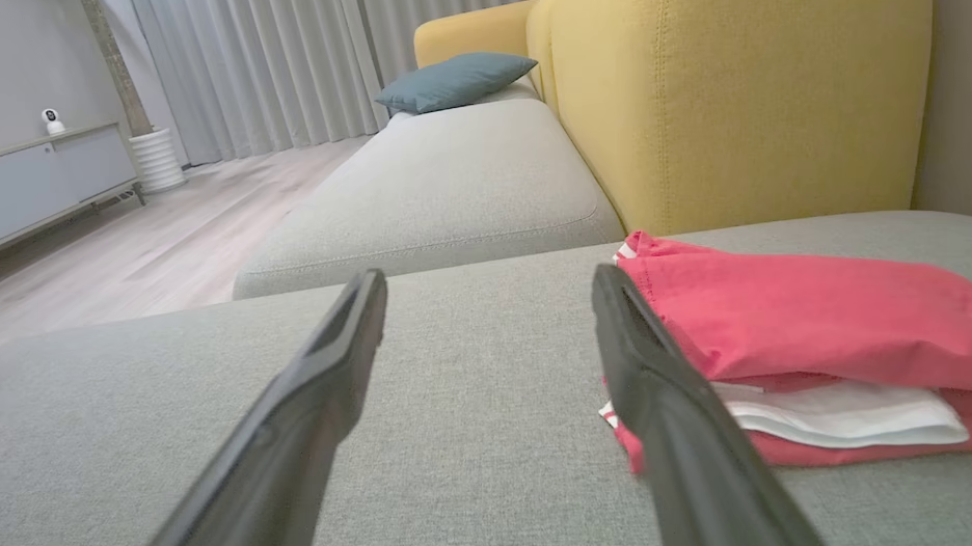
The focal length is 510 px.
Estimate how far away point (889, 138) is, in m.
0.538
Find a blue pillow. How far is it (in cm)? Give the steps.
Position in the image: (437, 88)
Edge pixels: (386, 106), (525, 57)
Size in the image = √((525 − 386)² + (106 − 57)²) = 147 px
Real size ≈ 52.8 cm
Distance = focal length × real size / size in the image = 510 × 52.8 / 147 = 183.2 cm
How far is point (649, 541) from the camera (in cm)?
20.4
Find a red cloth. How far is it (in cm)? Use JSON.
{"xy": [784, 322], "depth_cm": 25.0}
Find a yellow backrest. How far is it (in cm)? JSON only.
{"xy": [737, 36], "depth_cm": 50.7}
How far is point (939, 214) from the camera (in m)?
0.458
